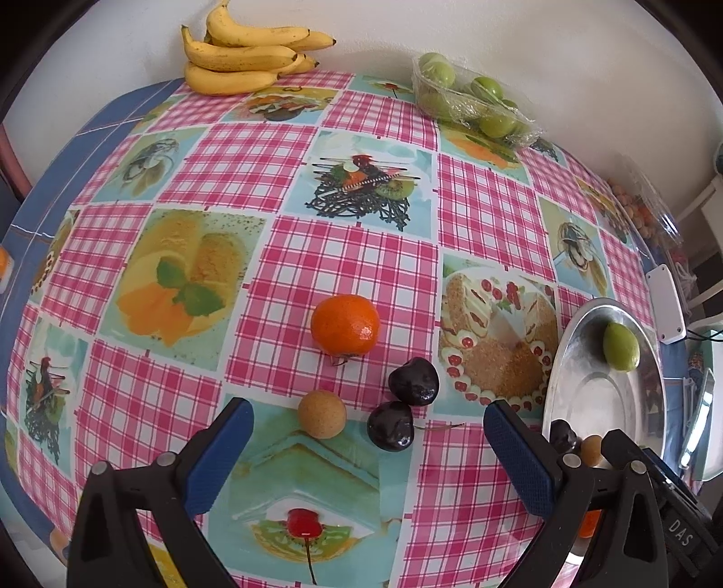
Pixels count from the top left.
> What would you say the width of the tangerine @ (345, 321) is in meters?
0.035 m
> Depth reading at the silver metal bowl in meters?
0.178 m
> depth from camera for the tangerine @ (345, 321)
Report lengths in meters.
0.135 m
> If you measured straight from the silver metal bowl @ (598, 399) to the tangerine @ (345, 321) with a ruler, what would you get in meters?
0.237 m
